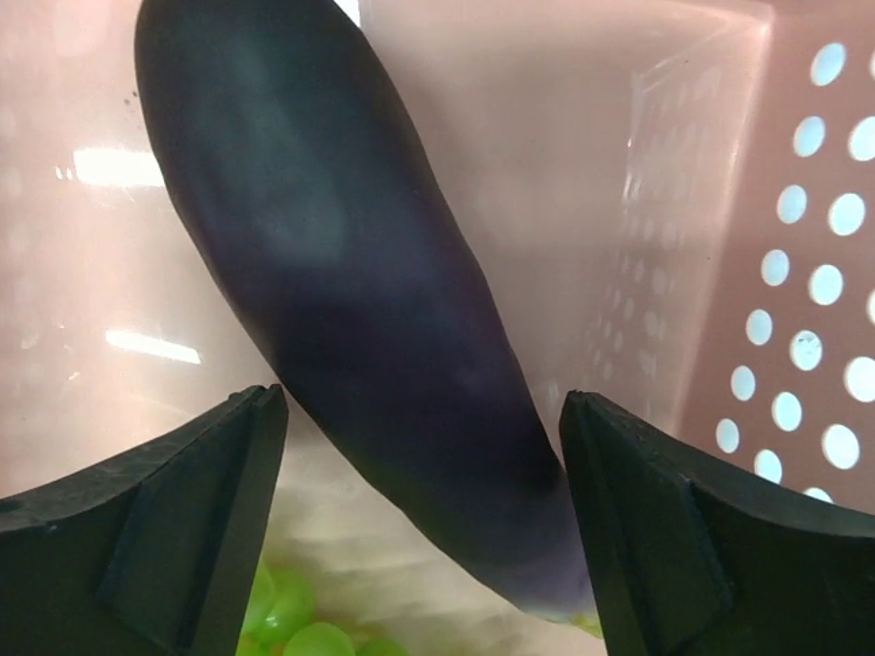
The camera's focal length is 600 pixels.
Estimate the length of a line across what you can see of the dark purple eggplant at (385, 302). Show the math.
True size ≈ 4.7 cm
Edges: (265, 359), (474, 261)
Apparent size = √((474 - 265)² + (359 - 261)²) = 231 px
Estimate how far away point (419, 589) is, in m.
0.184
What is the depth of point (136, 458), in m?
0.094
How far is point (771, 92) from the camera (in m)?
0.140
